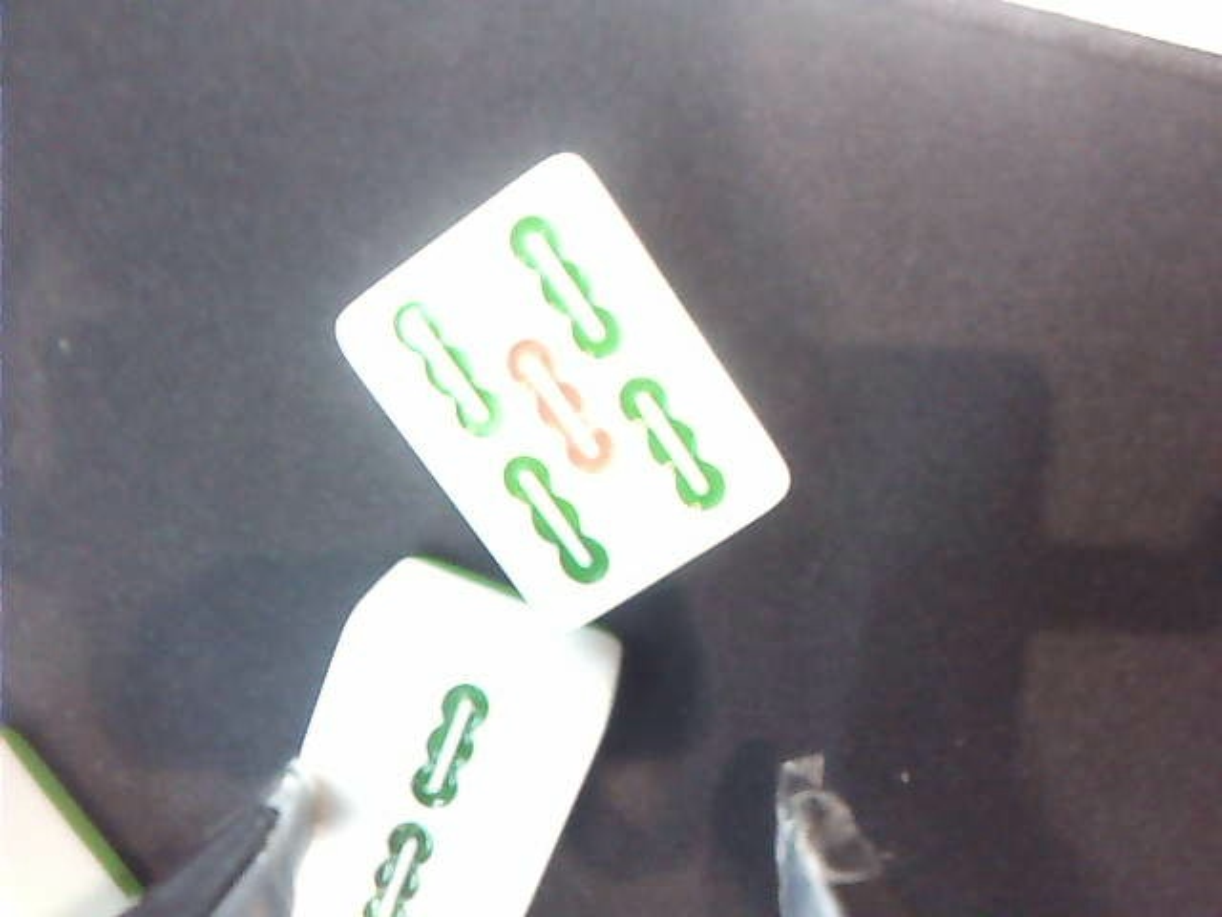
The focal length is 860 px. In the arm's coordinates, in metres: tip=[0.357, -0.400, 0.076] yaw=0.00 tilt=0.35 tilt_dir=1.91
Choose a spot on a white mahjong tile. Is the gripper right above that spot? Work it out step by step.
White mahjong tile: pixel (527, 348)
Where the gripper would land: (559, 764)
Error right in the image ≈ -0.004 m
Error up in the image ≈ 0.050 m
Image right, in the arm's axes = (cos(yaw), sin(yaw)) = (cos(0.00), sin(0.00)) = (1.000, 0.000)
Image up, in the arm's axes = (-sin(yaw), cos(yaw)) = (0.000, 1.000)
Move = error right × image right + error up × image up = -0.004 × (1.000, 0.000) + 0.050 × (0.000, 1.000) = (-0.004, 0.050) m
Goal = tip + move = (0.357, -0.400) + (-0.004, 0.050) = (0.353, -0.350) m
Distance to move = √((-0.004)² + 0.050²) = 0.050 m
Lined up (within 0.02 m)? 0.050 ≥ 0.02, so no
